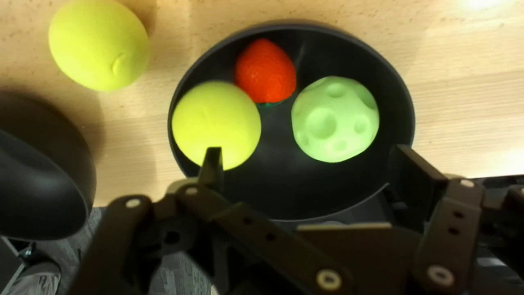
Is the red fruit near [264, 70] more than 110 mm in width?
no
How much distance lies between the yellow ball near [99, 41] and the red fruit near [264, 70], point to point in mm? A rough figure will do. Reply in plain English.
My estimate is 103 mm.
